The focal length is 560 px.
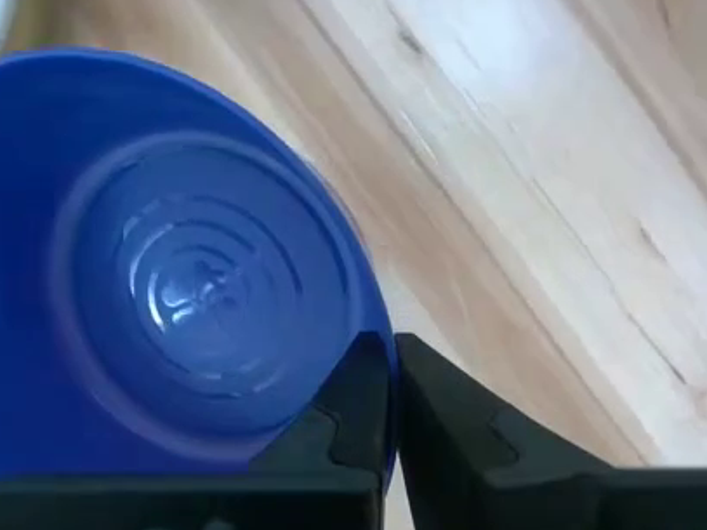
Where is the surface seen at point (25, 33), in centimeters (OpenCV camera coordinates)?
(-12.6, -8.8, 20.8)

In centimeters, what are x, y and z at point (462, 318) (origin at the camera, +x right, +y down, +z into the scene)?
(4.5, 2.2, 23.5)

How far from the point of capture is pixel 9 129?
0.397 ft

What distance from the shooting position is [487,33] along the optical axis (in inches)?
8.62

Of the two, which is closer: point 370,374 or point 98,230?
point 370,374

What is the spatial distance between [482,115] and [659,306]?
0.103 meters

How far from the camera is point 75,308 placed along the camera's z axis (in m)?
0.148

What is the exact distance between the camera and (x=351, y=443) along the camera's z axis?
0.065 meters

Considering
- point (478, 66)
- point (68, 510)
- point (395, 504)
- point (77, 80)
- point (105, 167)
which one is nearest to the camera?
point (68, 510)

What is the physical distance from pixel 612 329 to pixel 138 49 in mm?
229

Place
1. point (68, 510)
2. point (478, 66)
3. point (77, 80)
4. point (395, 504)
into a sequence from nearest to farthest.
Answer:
point (68, 510) → point (77, 80) → point (478, 66) → point (395, 504)

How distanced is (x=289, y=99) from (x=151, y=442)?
0.475ft

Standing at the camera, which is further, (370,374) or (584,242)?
(584,242)

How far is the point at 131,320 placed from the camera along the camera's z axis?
0.479 ft

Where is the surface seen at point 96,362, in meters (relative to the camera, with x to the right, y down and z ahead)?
(-0.070, 0.026, 0.150)

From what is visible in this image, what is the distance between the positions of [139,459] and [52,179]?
0.075 m

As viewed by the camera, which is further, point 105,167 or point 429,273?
point 429,273

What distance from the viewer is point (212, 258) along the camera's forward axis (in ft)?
0.457

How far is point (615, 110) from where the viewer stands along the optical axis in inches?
8.57

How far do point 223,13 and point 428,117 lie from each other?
96mm

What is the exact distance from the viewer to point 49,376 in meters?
0.146

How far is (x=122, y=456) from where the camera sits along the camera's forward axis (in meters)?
0.145

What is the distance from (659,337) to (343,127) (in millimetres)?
152
